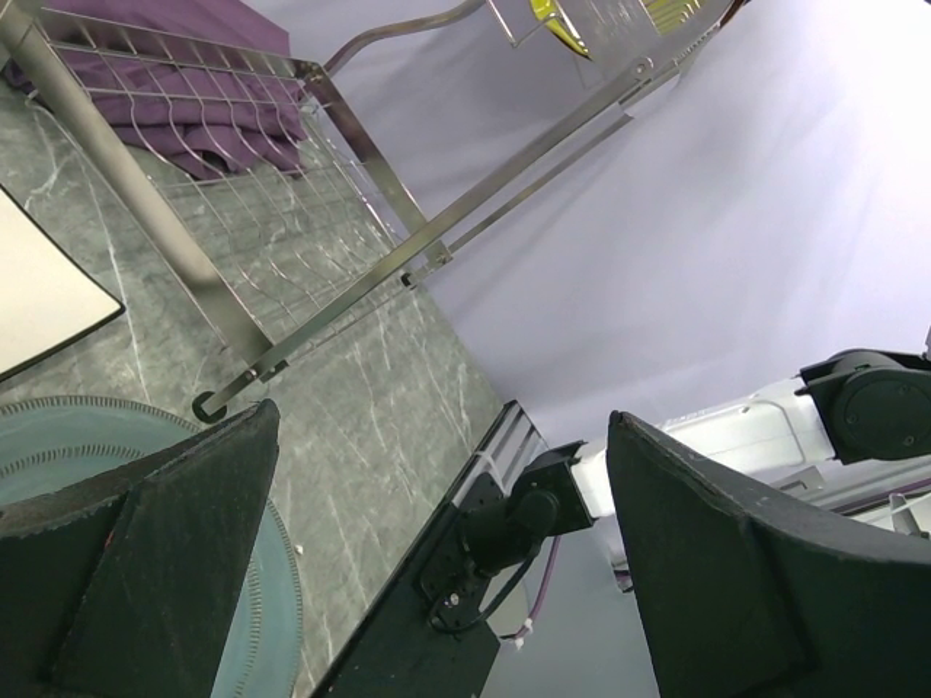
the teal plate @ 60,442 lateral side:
left
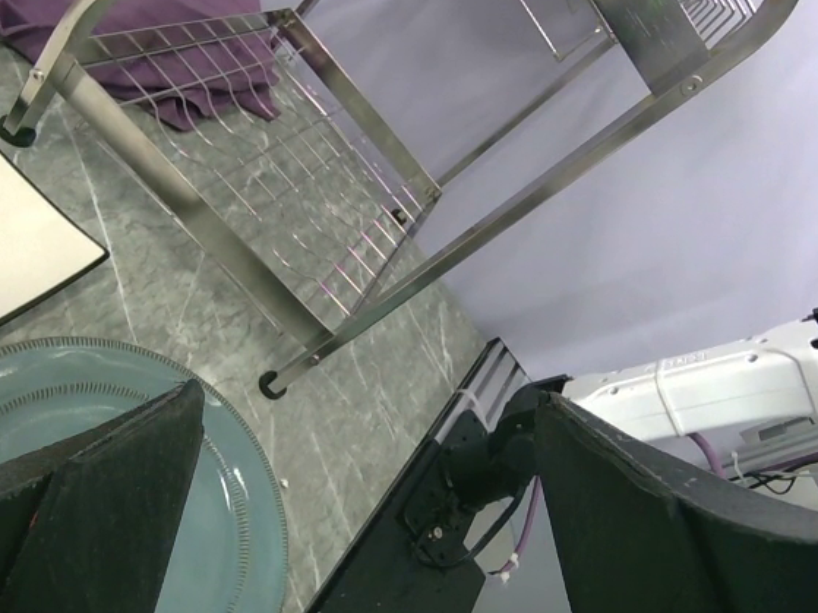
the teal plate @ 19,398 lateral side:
left
